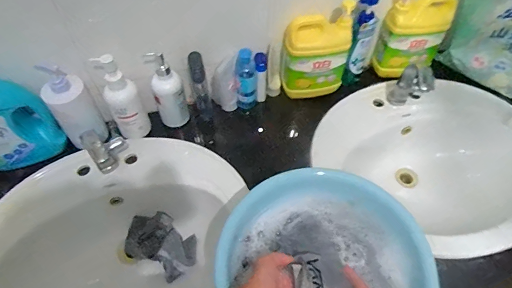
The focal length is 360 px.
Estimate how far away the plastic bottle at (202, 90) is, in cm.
82.5
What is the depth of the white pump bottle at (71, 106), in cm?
76.2
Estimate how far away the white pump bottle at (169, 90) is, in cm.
81.4
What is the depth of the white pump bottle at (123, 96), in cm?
77.0
